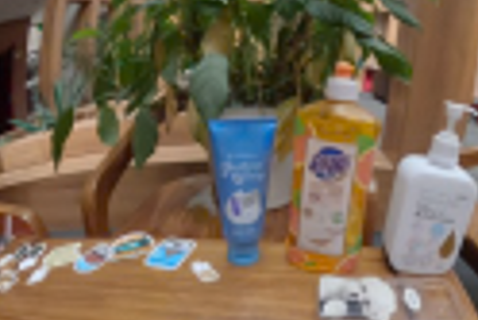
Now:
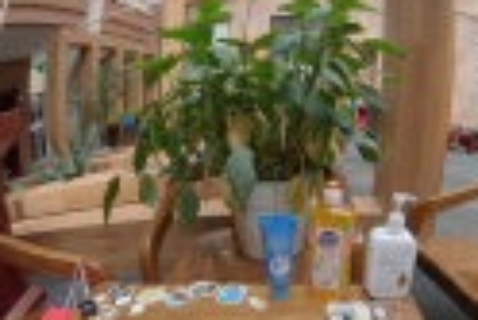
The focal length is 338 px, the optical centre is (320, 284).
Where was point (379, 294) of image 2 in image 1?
[409, 268]
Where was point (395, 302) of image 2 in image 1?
[432, 282]
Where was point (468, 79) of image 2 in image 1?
out of view
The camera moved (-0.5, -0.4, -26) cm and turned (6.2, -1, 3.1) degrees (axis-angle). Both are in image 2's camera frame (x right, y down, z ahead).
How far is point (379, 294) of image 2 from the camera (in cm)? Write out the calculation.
Same point in image 1: (409, 268)
Lens distortion: small
Corrected for the turn = (409, 268) rotated by (-6.2, 1, -3.1) degrees = (415, 300)
Parallax in x = 415 − 379 = 36 px
Pixels from centre = 415 − 320 = 95 px
Depth = (focal length × move right − pixels from centre × move ahead) / parallax = (338 × (-0.5) − 95 × (-26)) / 36 = (-169 − (-2470)) / 36 = 2301 / 36 = 63.9 cm
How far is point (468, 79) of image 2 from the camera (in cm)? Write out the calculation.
Same point in image 1: out of view, so can't triangulate
Depth by eye ≈ 572.2 cm
